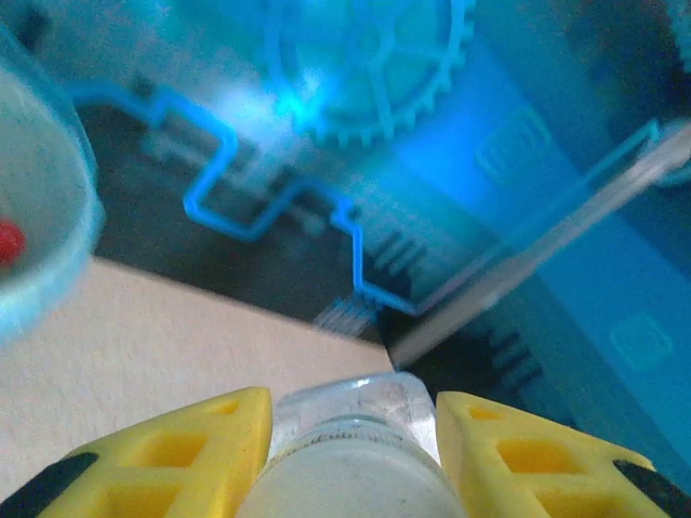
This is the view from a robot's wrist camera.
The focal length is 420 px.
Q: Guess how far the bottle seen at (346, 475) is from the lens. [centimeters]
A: I'd estimate 7.2 centimeters.
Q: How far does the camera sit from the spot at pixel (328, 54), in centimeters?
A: Somewhere near 52.3 centimeters.
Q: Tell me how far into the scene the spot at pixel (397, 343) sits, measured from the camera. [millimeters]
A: Around 1068 millimeters.
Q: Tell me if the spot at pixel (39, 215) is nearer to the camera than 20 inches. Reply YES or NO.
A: YES
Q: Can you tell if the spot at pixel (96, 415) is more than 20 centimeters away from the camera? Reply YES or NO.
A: YES
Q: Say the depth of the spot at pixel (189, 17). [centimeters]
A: That's 45.3 centimeters.
